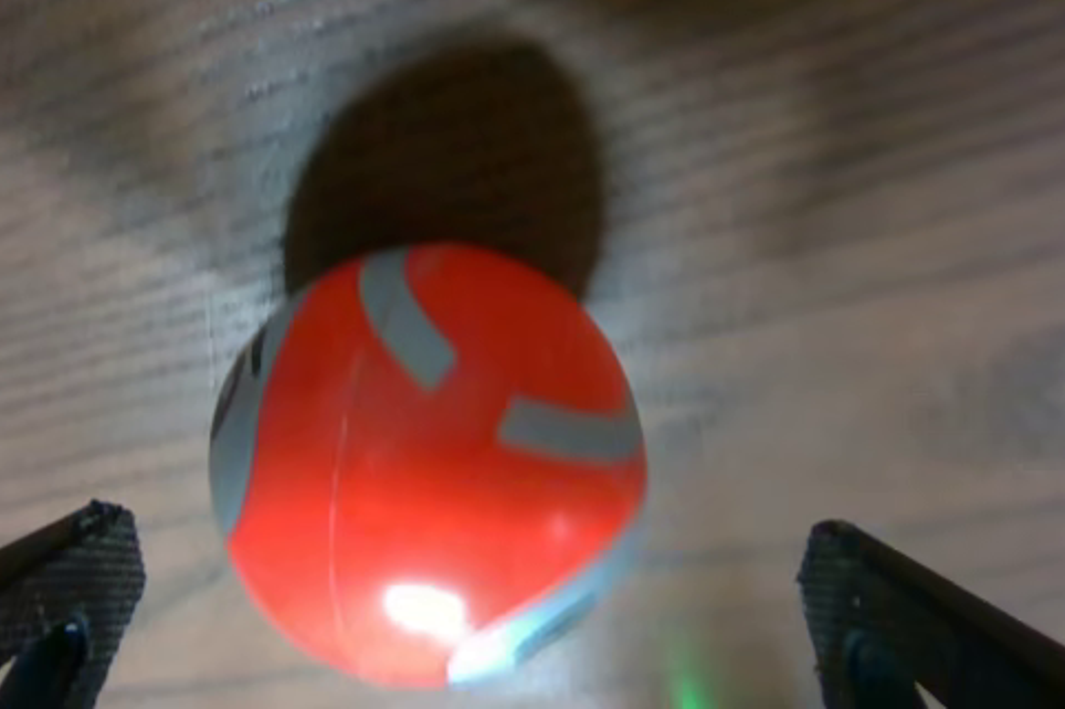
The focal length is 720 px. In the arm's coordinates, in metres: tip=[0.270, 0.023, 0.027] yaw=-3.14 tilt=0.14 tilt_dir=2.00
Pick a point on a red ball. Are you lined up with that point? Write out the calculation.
Red ball: at (429, 467)
Going straight down, the gripper lands at: (462, 571)
Gap right in the image ~ -0.004 m
Gap up in the image ~ 0.021 m
Image right, in the arm's axes = (cos(yaw), sin(yaw)) = (cos(-3.14), sin(-3.14)) = (-1.000, -0.002)
Image up, in the arm's axes = (-sin(yaw), cos(yaw)) = (0.002, -1.000)
Move = gap right * image right + gap up * image up = -0.004 * (-1.000, -0.002) + 0.021 * (0.002, -1.000) = (0.004, -0.021) m
New position = tip + move = (0.270, 0.023) + (0.004, -0.021) = (0.274, 0.002) m
Length of the move = sqrt(0.004**2 + (-0.021)**2) = 0.021 m
Lined up (within 0.02 m)? 0.021 >= 0.02, so no
